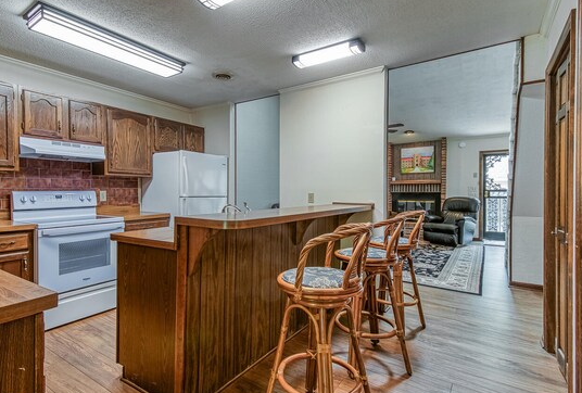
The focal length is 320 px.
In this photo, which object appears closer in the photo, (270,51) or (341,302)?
(341,302)

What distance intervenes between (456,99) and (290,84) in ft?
9.68

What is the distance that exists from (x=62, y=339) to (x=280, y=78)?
318cm

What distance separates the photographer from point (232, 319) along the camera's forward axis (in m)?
1.96

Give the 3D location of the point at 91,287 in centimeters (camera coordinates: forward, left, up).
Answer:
(296, 190, -86)

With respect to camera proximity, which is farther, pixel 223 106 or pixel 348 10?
pixel 223 106

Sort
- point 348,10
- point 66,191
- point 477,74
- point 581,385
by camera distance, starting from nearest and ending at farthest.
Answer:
point 581,385, point 348,10, point 66,191, point 477,74

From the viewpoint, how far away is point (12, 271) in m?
2.48

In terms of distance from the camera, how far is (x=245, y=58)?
2997 mm

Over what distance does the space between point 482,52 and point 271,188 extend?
11.2ft

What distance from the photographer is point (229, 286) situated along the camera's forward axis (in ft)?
6.31

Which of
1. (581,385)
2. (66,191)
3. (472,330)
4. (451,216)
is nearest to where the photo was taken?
(581,385)

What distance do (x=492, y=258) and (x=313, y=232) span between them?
4.46 metres

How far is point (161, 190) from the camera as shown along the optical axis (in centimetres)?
388

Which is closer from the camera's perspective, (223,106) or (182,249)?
(182,249)

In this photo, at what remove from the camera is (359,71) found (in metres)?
3.39

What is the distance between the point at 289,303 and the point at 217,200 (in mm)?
2921

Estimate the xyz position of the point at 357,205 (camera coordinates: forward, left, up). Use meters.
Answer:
(3.13, -0.64, -0.09)

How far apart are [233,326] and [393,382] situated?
1.01 m

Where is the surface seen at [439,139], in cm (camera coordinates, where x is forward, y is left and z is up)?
(849, -385, 150)

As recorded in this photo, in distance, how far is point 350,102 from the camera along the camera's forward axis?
3.51 m

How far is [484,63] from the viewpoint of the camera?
12.3 feet

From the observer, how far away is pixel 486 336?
8.61ft
